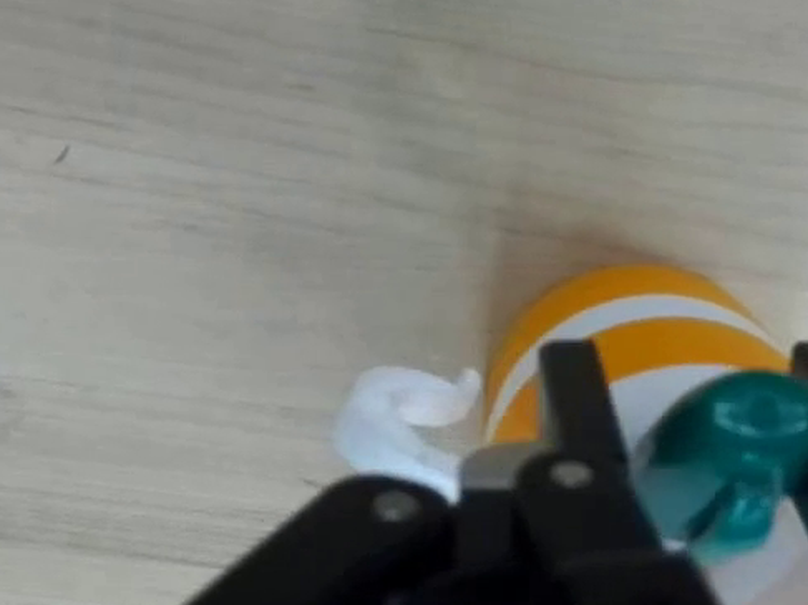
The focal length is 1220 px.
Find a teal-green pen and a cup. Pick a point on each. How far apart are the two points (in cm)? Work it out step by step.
Teal-green pen: at (752, 415), depth: about 15.7 cm
Cup: at (647, 340), depth: about 22.0 cm
Gap in the image plane: about 0.9 cm
Depth gap = 22.0 - 15.7 = 6.3 cm
Distance = sqrt(gap in the image plane^2 + depth gap^2) = sqrt(0.9^2 + 6.3^2) = 6.4 cm
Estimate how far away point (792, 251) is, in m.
0.261
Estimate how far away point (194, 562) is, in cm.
28.2
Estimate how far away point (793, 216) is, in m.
0.259
